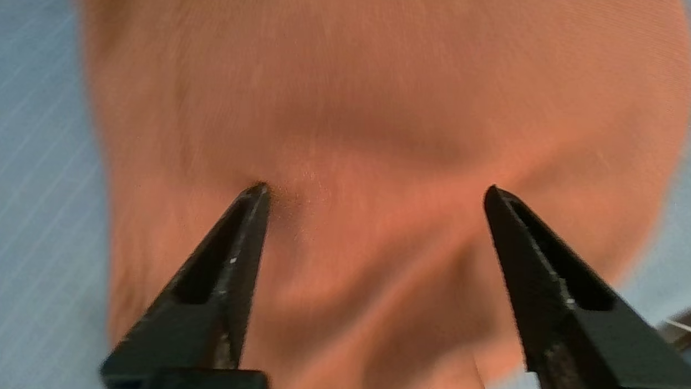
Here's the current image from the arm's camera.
[request] depth of the spot at pixel (247, 76)
Reply in plain English.
[reply] Along the camera's viewing axis, the spot at pixel (247, 76) is 14.1 centimetres out.
[request] Tell me how far into the scene the spot at pixel (136, 60) sits, measured from the camera. Reply in plain English.
[reply] By my estimate, the spot at pixel (136, 60) is 13.1 centimetres from the camera.
[request] In this photo, does the spot at pixel (88, 20) lie less than 9.6 centimetres from the point the shot was taken from? Yes or no?
[reply] no
[request] Please estimate how far the spot at pixel (321, 117) lies from the spot at pixel (333, 76). Reply in plain English.
[reply] From the spot at pixel (321, 117) to the spot at pixel (333, 76) it is 1.7 centimetres.
[request] Estimate the distance between the camera and the spot at pixel (321, 117). Reply in plain English.
[reply] The spot at pixel (321, 117) has a depth from the camera of 14.9 centimetres.
[request] Please tell me the depth of the spot at pixel (333, 76) as seen from the camera. Reply in plain English.
[reply] The camera's distance to the spot at pixel (333, 76) comes out to 14.1 centimetres.
[request] Estimate the camera's range to the spot at pixel (201, 30). Reply in plain English.
[reply] The depth at the spot at pixel (201, 30) is 13.2 centimetres.
